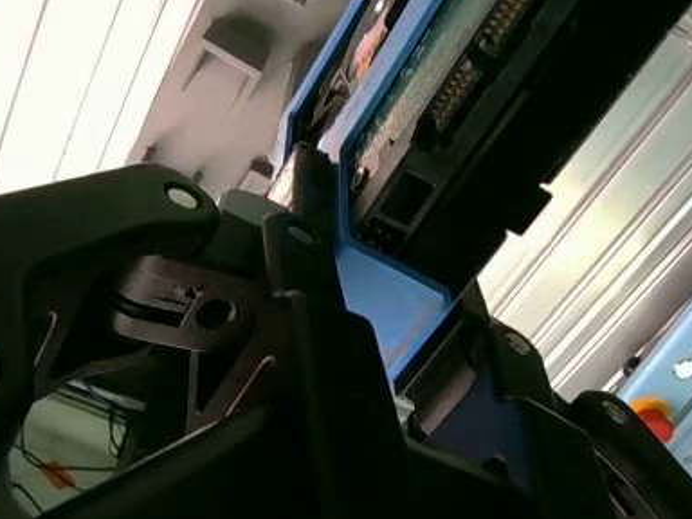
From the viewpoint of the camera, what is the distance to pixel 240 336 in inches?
4.38

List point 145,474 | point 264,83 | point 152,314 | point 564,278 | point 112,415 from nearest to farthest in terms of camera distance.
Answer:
point 145,474 → point 152,314 → point 264,83 → point 564,278 → point 112,415

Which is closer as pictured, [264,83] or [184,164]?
[264,83]

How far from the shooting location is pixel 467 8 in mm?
129

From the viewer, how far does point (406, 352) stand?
0.140 m

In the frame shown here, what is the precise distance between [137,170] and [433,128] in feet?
0.172

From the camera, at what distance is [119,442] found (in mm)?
1454

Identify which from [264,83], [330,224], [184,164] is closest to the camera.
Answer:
[330,224]

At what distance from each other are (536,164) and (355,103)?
52 millimetres

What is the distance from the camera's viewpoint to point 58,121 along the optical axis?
1.486ft

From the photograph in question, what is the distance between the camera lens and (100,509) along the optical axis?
0.209ft

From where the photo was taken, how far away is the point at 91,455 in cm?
150.3

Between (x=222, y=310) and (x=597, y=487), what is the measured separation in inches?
2.33

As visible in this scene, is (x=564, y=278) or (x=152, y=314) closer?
(x=152, y=314)

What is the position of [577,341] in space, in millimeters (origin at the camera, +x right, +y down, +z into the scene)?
(174, 62, 542)

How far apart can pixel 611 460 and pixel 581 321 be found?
438 millimetres

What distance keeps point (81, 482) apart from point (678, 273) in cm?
140.9

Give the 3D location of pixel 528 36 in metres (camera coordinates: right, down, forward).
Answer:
(0.030, -0.036, 0.119)

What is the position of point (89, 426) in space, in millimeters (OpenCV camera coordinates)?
(-538, 350, 1462)

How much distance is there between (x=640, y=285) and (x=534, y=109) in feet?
1.427

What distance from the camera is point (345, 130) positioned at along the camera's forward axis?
0.162 meters

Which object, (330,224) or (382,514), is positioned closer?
(382,514)

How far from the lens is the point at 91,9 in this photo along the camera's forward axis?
0.418m
